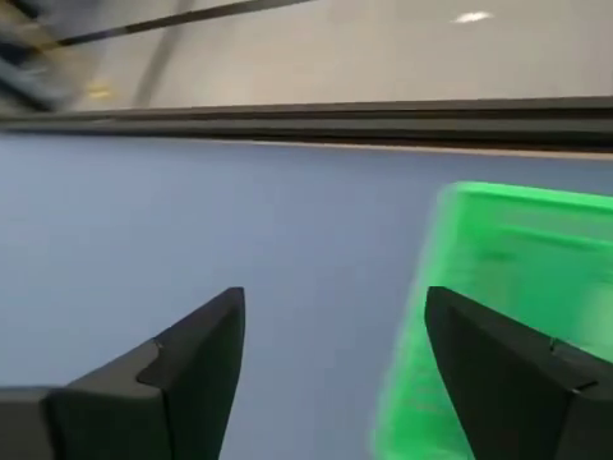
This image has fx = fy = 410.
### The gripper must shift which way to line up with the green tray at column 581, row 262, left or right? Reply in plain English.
Right.

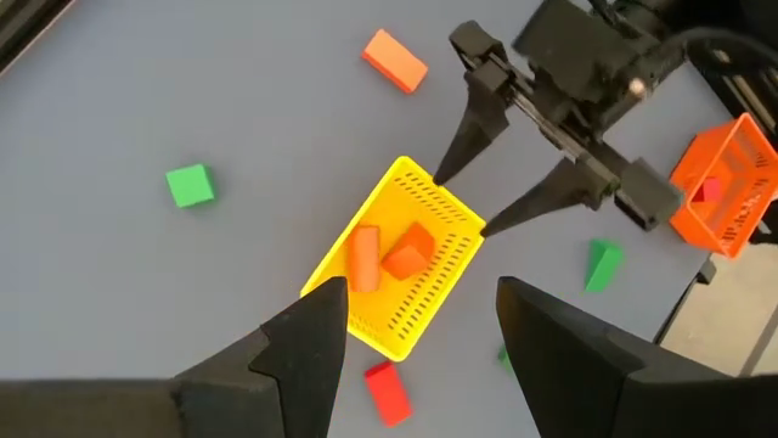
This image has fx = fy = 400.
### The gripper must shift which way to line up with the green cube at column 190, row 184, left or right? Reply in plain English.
Left.

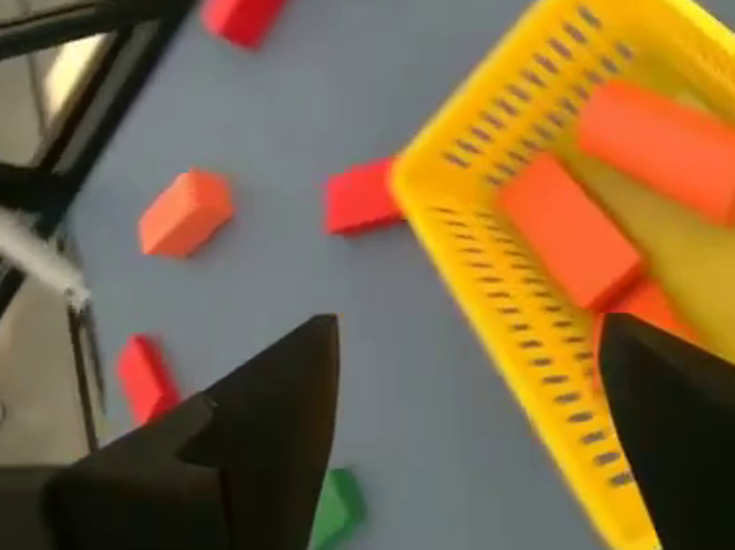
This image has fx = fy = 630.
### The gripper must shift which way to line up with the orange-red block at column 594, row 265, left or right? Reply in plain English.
Right.

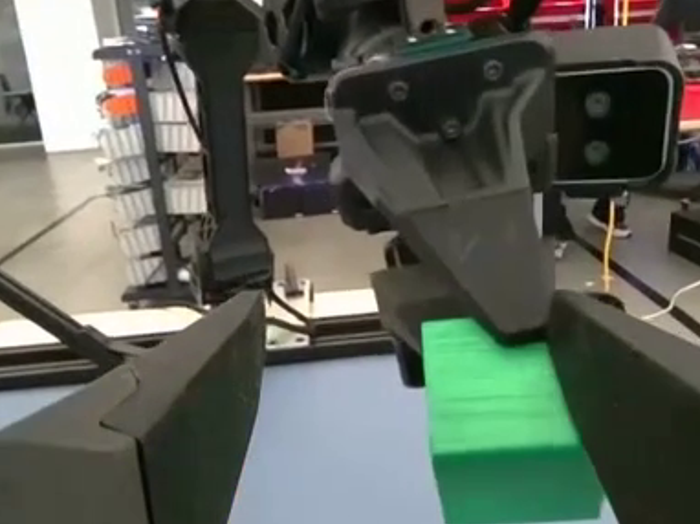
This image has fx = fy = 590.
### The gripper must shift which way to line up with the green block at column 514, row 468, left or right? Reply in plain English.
Right.

